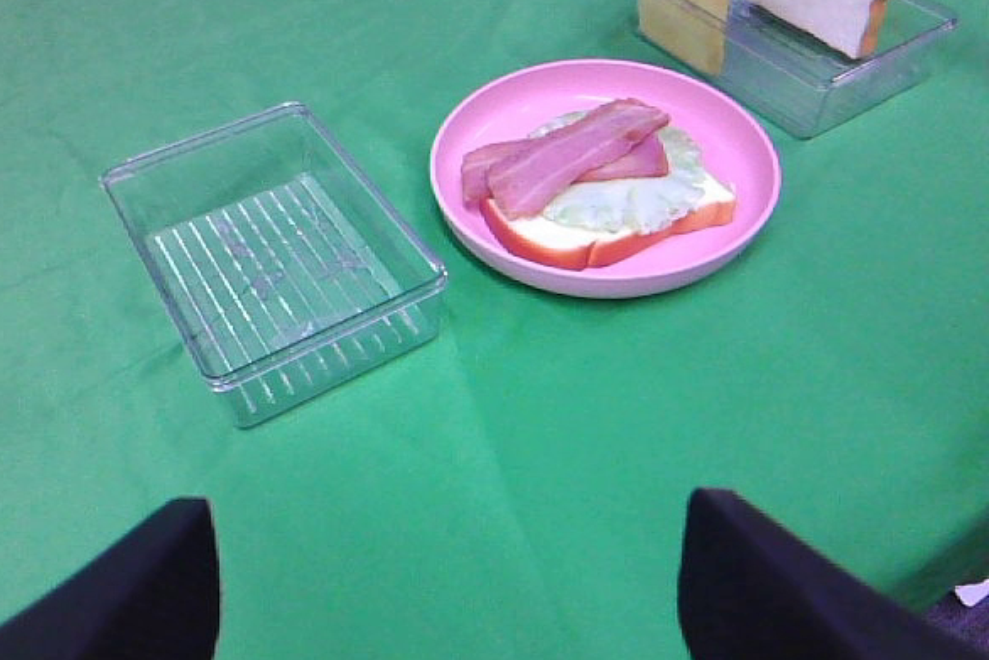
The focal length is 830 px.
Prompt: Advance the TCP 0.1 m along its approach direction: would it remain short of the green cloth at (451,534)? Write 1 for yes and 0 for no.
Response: 1

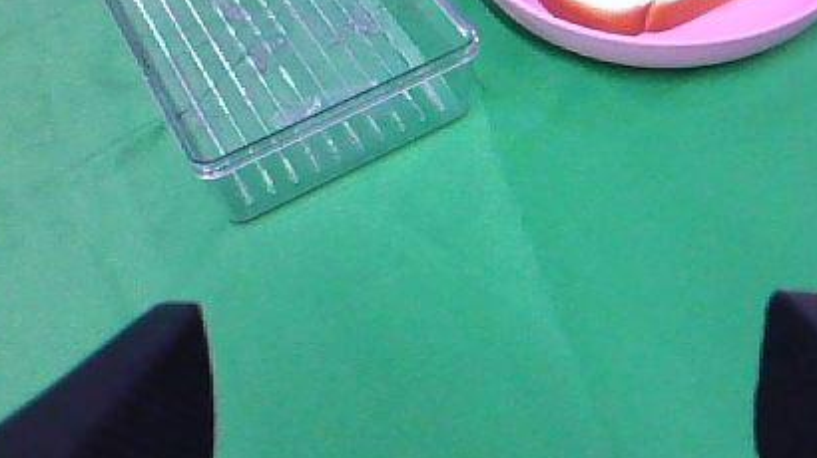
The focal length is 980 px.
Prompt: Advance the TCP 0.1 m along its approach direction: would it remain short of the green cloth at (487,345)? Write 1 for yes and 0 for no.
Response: 1

